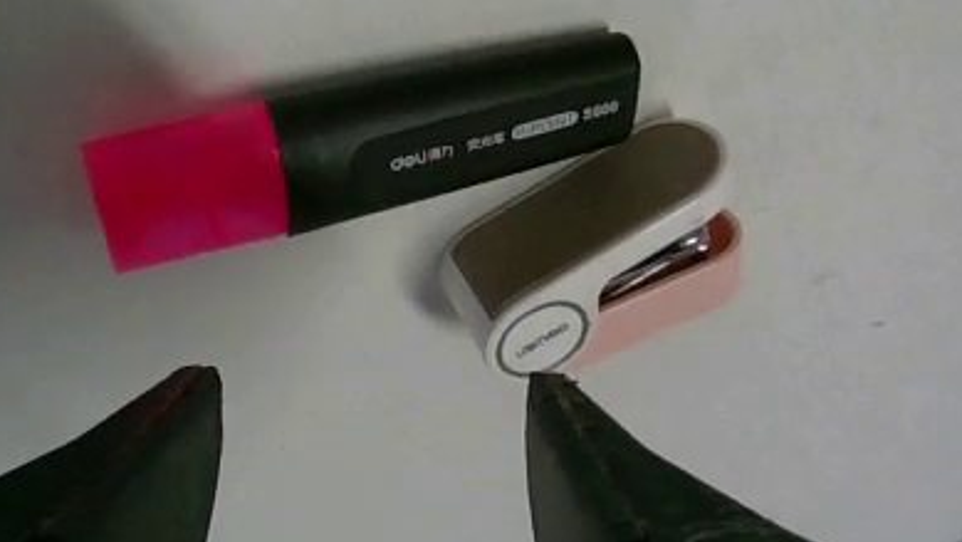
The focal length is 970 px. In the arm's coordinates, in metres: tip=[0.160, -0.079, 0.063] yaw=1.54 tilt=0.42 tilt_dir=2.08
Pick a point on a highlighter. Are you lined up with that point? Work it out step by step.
Highlighter: pixel (342, 147)
Going straight down, the gripper lands at: (297, 241)
Gap right in the picture ~ 0.009 m
Gap up in the picture ~ 0.018 m
Picture right, in the arm's axes = (cos(yaw), sin(yaw)) = (cos(1.54), sin(1.54)) = (0.031, 1.000)
Picture up, in the arm's axes = (-sin(yaw), cos(yaw)) = (-1.000, 0.031)
Move = gap right * picture right + gap up * picture up = 0.009 * (0.031, 1.000) + 0.018 * (-1.000, 0.031) = (-0.018, 0.010) m
Target = tip + move = (0.160, -0.079) + (-0.018, 0.010) = (0.142, -0.069) m
Distance to move = sqrt((-0.018)**2 + 0.010**2) = 0.021 m
Lined up (within 0.02 m)? 0.021 >= 0.02, so no
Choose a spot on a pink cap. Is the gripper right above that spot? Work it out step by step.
Pink cap: pixel (184, 186)
Going straight down, the gripper lands at: (297, 241)
Gap right in the picture ~ -0.019 m
Gap up in the picture ~ 0.016 m
Picture right, in the arm's axes = (cos(yaw), sin(yaw)) = (cos(1.54), sin(1.54)) = (0.031, 1.000)
Picture up, in the arm's axes = (-sin(yaw), cos(yaw)) = (-1.000, 0.031)
Move = gap right * picture right + gap up * picture up = -0.019 * (0.031, 1.000) + 0.016 * (-1.000, 0.031) = (-0.017, -0.019) m
Target = tip + move = (0.160, -0.079) + (-0.017, -0.019) = (0.143, -0.098) m
Distance to move = sqrt((-0.017)**2 + (-0.019)**2) = 0.025 m
Lined up (within 0.02 m)? 0.025 >= 0.02, so no
